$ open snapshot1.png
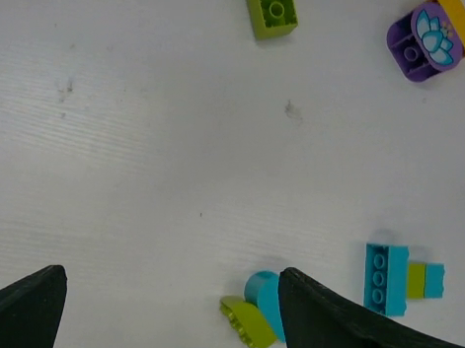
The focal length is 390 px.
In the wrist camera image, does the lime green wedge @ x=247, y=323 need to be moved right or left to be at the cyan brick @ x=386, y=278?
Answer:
Right.
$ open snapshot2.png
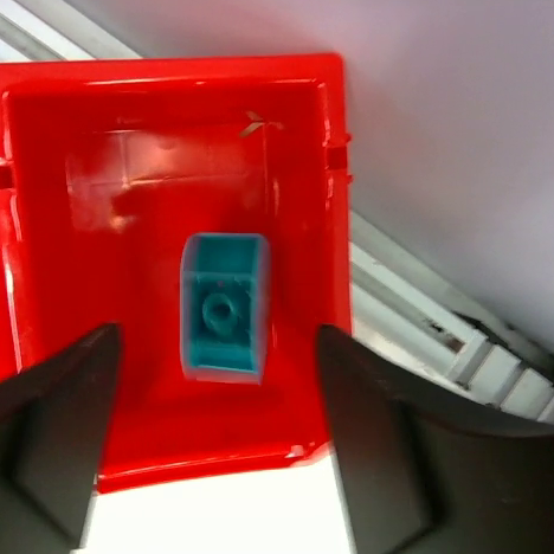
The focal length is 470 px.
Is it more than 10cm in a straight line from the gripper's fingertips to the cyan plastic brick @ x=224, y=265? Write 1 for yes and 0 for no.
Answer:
0
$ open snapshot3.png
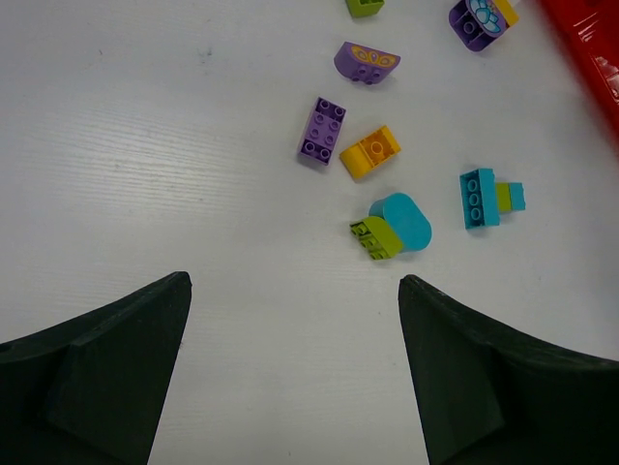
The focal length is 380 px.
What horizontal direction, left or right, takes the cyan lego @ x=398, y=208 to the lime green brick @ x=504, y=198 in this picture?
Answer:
Right.
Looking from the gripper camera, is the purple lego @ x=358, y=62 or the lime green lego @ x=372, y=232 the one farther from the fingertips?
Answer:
The purple lego.
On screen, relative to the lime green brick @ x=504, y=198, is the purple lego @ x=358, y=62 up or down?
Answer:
Up.
